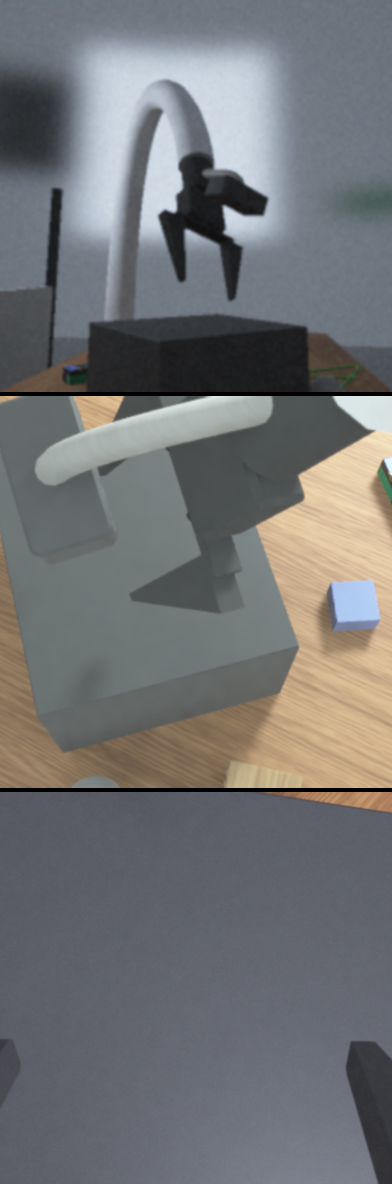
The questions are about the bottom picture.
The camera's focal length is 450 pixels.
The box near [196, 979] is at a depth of 0.13 meters.
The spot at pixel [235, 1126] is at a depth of 0.14 meters.
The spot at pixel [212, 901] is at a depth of 0.13 meters.
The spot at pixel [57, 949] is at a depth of 0.12 meters.
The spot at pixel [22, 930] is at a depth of 0.12 meters.
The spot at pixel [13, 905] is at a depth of 0.12 meters.
